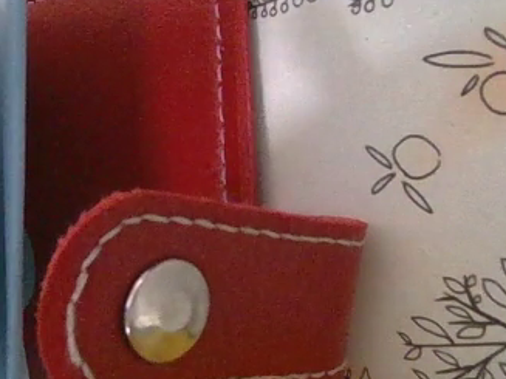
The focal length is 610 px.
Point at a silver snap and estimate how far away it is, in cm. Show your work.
Position in the image: (166, 308)
Opposite edges: (166, 260), (166, 362)
Span in the image = 362 − 260 = 102 px
Physical span ≈ 1.0 cm
Distance from the camera = focal length × physical span / span in the image = 610 × 1.0 / 102 = 6.0 cm
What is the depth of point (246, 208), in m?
0.06
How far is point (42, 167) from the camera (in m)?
0.11
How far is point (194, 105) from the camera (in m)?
0.09
